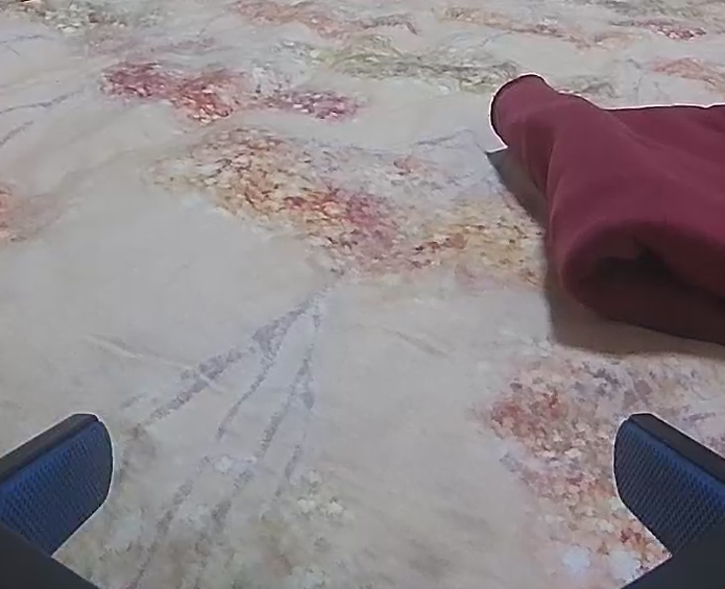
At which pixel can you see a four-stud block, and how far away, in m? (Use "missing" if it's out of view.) missing
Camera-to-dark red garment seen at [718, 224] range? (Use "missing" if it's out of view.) approximately 0.317 metres
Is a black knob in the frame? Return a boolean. false
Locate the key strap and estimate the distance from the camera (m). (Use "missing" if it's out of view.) missing
